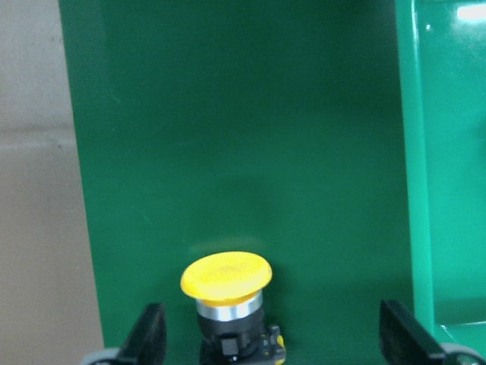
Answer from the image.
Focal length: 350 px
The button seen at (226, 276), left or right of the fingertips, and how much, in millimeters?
20 millimeters left
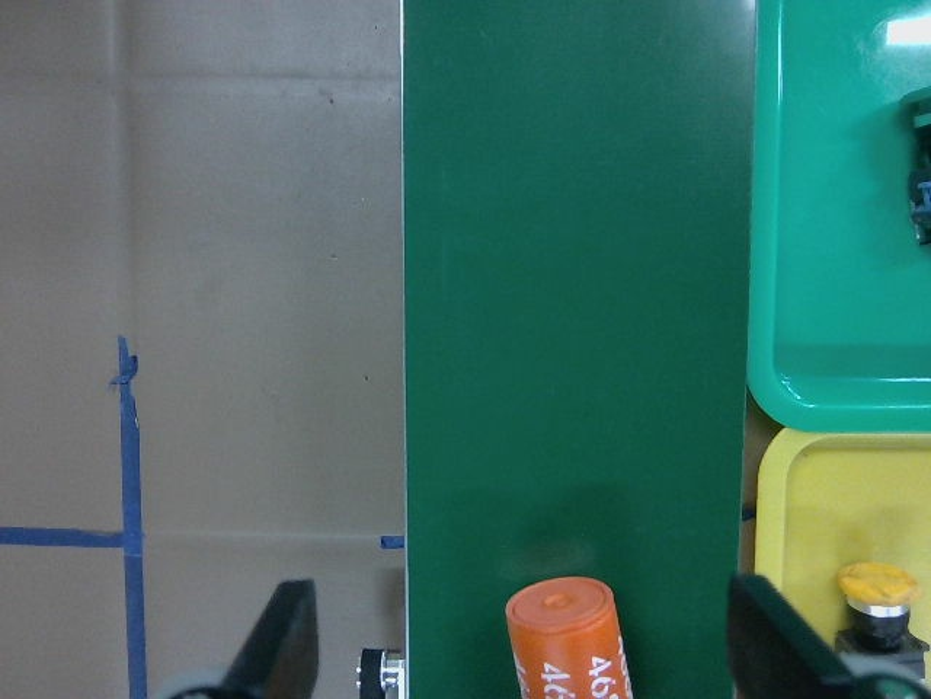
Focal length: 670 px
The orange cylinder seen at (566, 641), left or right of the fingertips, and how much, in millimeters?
25 millimeters right
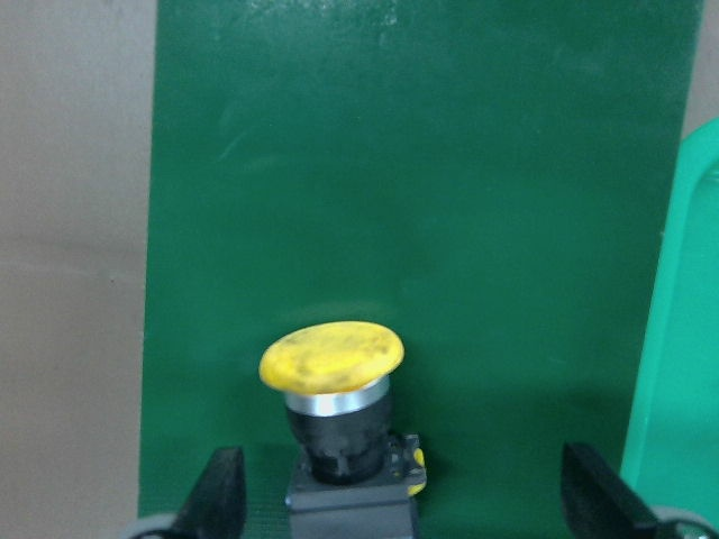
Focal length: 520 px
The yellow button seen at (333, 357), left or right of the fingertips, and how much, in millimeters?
20 millimeters left
